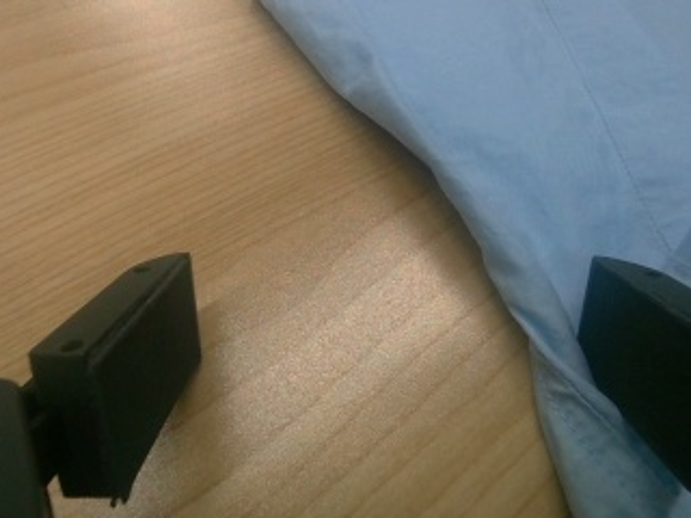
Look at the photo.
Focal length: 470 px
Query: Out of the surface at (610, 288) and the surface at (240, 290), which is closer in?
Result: surface at (610, 288)
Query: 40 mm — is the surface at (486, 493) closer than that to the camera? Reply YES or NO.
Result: NO.
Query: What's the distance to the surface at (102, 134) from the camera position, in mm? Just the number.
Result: 130
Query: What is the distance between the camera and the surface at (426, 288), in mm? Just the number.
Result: 109
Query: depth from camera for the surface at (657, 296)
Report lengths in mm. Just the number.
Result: 73
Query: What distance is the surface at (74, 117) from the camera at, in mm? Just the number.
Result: 133
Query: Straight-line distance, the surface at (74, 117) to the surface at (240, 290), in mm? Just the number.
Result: 75
